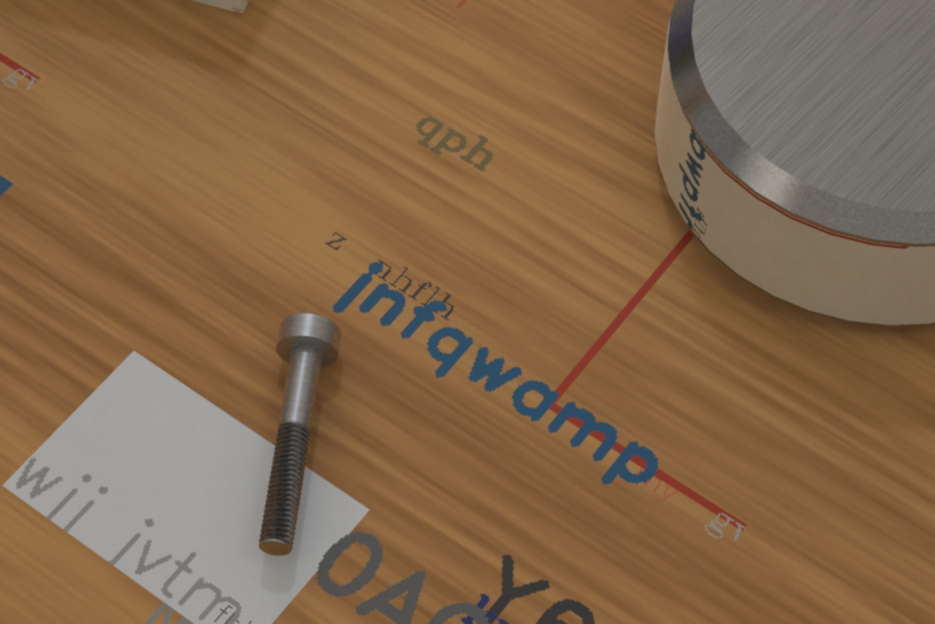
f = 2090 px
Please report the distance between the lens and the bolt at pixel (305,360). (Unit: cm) 37.4
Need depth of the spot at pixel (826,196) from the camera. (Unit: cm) 36.3
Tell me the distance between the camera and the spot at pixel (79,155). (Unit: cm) 40.9
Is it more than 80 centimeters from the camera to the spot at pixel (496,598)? Nope.
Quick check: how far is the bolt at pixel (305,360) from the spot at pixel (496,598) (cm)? 5.5
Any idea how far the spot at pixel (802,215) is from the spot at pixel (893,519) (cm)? 5.6
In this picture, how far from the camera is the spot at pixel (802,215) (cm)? 36.5
